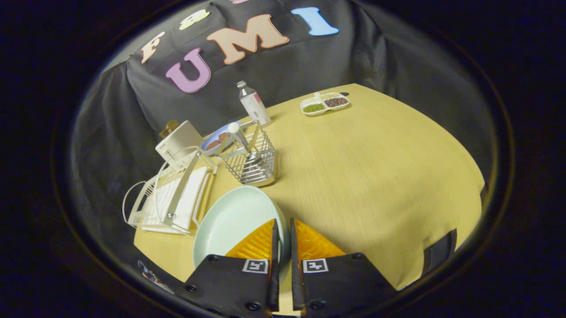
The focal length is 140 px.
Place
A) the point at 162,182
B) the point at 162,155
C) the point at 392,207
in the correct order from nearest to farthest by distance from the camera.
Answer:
the point at 392,207 < the point at 162,155 < the point at 162,182

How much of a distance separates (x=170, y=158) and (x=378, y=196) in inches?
25.89

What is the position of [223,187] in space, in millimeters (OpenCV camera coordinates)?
(-152, 62, 327)

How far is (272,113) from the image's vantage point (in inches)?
21.96

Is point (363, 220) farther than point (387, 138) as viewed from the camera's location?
No

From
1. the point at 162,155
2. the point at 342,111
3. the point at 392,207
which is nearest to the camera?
the point at 392,207

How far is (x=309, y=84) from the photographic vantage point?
607 mm

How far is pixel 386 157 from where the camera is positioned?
0.679 feet

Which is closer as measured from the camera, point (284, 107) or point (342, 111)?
point (342, 111)

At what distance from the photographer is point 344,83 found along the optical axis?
0.569 meters

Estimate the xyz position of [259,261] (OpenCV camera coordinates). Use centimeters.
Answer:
(-1.6, 6.8, 6.8)

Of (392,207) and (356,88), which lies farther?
(356,88)

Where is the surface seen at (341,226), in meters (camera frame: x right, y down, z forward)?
(0.072, 0.093, 0.163)

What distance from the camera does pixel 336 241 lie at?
0.493ft

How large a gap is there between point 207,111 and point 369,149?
2.838ft

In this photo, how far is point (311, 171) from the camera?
0.838ft

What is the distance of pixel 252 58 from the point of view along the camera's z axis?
1.662ft

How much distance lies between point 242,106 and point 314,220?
764mm

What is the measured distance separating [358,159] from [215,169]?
378mm

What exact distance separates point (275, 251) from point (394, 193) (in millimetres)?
178

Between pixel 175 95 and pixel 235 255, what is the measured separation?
1.011 m

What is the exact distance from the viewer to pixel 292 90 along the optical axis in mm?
645

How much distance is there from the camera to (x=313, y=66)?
530mm
